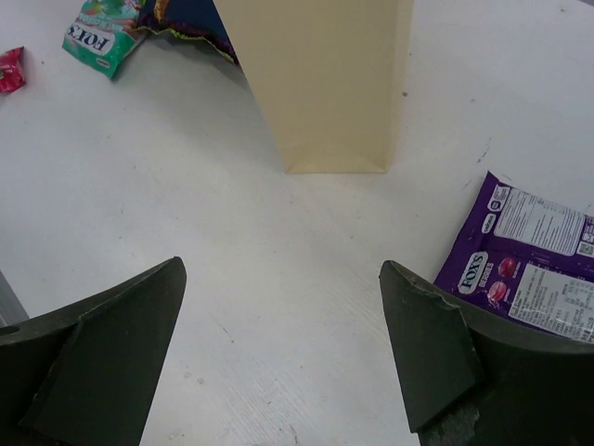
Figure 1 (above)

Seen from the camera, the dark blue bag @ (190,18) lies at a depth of 17.0 inches.
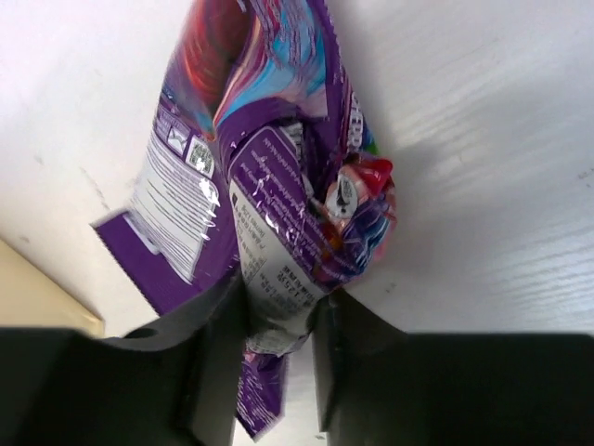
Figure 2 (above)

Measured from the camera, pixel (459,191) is 5.0 inches away.
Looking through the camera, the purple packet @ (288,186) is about 4.1 inches away.
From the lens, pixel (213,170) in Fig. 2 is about 5.3 inches away.
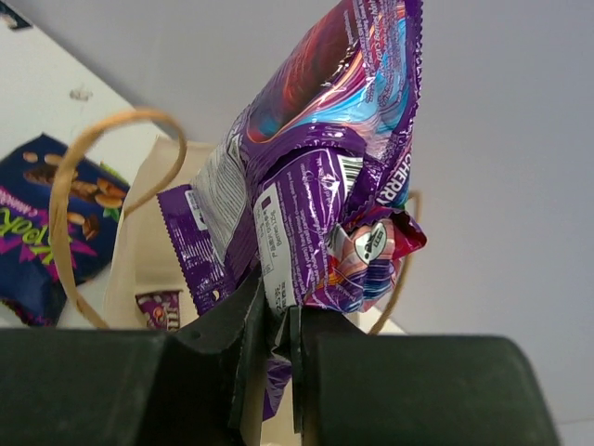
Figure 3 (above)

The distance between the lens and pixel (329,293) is 4.0 inches.
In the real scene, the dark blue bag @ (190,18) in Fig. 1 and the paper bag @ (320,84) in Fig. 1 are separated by 10.4 inches, point to point.
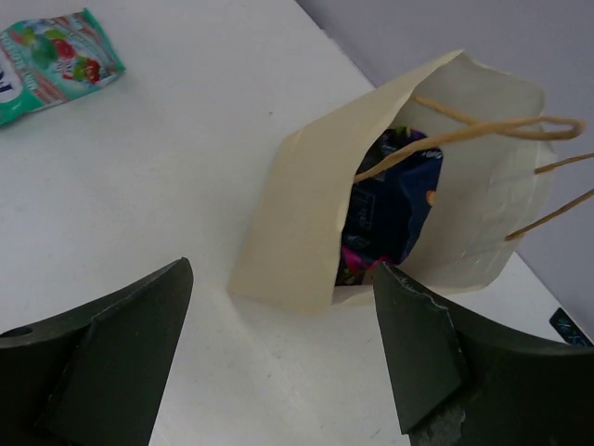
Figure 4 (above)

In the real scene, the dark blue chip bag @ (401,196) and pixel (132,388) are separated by 9.7 inches, point to point.
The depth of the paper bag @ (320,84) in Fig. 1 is 10.5 inches.
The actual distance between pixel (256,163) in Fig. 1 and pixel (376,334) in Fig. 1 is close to 8.9 inches.
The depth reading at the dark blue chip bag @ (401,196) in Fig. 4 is 11.6 inches.
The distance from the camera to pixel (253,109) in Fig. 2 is 4.3 inches.
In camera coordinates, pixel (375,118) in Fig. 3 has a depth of 4.6 inches.
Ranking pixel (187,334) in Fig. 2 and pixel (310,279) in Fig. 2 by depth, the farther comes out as pixel (310,279) in Fig. 2.
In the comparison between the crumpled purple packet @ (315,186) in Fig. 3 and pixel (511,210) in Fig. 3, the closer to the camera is the crumpled purple packet @ (315,186) in Fig. 3.
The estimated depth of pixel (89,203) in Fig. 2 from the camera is 9.2 inches.
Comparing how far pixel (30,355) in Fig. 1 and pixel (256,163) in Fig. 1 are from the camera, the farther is pixel (256,163) in Fig. 1.
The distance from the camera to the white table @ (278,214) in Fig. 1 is 15.6 inches.
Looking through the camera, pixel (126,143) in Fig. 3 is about 21.6 inches away.
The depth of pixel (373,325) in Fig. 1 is 13.5 inches.
